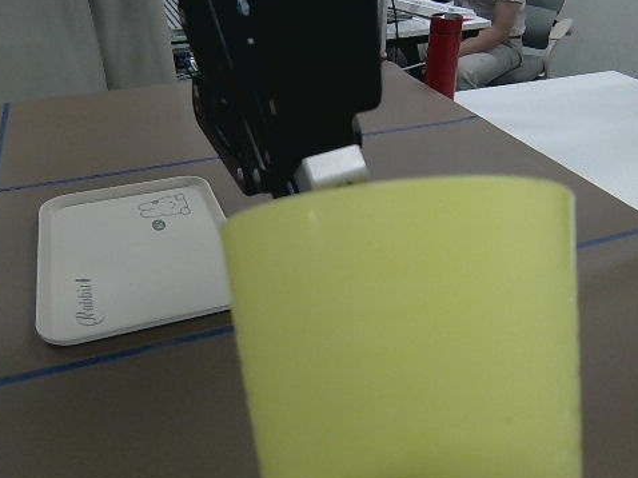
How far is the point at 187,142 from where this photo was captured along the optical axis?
1.006 m

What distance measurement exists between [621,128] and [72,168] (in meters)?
1.092

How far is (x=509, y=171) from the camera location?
0.908 metres

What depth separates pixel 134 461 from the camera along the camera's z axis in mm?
479

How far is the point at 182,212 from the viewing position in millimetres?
803

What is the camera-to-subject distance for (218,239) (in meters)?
0.751

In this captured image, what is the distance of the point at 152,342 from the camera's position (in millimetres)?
594

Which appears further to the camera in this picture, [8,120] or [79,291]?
[8,120]

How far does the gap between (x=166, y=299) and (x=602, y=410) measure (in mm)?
422

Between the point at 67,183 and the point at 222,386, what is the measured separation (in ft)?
1.583

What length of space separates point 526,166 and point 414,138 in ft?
0.611

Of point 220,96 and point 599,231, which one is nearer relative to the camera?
point 220,96

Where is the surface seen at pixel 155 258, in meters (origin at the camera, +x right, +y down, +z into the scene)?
(-0.190, 0.022, 0.714)

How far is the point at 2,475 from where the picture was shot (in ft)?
1.532

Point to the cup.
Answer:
(409, 351)

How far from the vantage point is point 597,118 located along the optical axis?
136.7cm

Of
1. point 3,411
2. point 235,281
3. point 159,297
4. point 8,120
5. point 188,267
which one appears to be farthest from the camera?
point 8,120

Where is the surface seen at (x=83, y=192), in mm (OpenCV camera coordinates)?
(-324, -63, 839)
